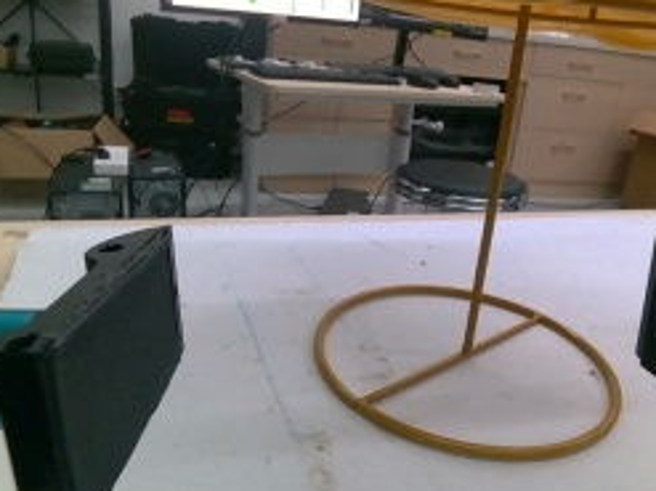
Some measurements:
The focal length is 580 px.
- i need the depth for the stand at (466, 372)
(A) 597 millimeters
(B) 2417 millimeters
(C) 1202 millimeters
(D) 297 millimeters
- (D)
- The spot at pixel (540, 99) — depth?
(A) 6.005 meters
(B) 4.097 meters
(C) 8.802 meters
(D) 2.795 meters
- (D)
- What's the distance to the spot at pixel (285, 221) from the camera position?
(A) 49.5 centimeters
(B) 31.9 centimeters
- (A)
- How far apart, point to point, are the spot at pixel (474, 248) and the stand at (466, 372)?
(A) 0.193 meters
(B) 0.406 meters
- (A)
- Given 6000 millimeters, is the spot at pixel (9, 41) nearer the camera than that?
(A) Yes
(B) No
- (A)
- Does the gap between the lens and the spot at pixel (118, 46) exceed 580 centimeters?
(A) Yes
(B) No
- (B)
